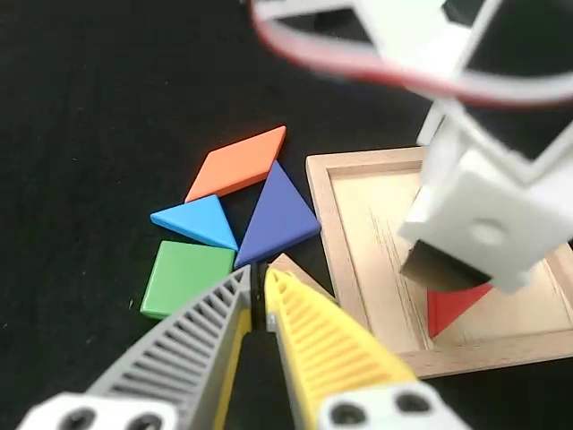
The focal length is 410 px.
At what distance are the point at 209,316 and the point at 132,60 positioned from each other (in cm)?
20.4

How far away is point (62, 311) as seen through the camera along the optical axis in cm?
17.3

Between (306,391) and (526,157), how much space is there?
2.79 inches

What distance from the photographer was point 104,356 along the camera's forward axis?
0.541 ft

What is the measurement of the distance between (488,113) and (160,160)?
0.166 m

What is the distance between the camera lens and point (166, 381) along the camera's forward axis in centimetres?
8.4

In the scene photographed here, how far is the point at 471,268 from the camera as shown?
12.2 centimetres

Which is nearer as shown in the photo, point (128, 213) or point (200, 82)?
point (128, 213)

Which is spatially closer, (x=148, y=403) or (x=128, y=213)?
(x=148, y=403)

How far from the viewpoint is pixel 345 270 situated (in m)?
0.190

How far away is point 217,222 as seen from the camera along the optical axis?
19.1 cm

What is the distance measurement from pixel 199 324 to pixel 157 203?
112 millimetres

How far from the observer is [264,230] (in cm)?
19.2

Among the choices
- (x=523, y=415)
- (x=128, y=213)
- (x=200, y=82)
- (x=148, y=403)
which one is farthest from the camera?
(x=200, y=82)

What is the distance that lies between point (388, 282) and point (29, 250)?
0.539ft

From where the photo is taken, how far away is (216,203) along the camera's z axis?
7.72 inches

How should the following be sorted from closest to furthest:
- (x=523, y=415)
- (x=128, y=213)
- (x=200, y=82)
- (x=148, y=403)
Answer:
(x=148, y=403) → (x=523, y=415) → (x=128, y=213) → (x=200, y=82)

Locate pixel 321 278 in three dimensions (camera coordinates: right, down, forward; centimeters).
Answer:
(2.1, 3.2, 19.1)

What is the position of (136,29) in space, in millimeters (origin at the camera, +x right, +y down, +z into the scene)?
(-93, -119, 270)

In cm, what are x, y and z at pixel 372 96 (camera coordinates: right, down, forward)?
(6.0, -7.0, 25.4)

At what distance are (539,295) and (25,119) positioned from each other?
277 mm

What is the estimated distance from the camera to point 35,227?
0.192 meters

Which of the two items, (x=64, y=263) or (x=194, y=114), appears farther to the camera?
(x=194, y=114)
